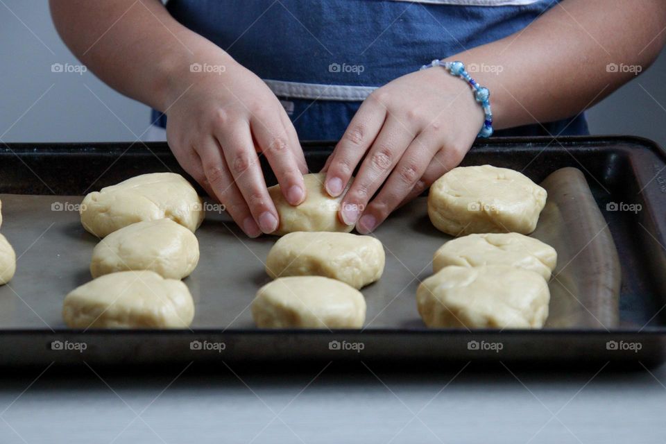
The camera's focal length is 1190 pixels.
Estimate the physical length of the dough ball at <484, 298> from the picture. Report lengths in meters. 0.070 meters
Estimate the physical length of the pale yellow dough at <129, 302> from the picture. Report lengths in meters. 0.069 meters
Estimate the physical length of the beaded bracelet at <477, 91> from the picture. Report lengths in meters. 0.058 meters
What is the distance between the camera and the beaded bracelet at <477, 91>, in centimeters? 77.8 centimeters
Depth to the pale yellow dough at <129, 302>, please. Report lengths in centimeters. 62.8 centimeters
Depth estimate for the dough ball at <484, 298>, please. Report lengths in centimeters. 62.4 centimeters
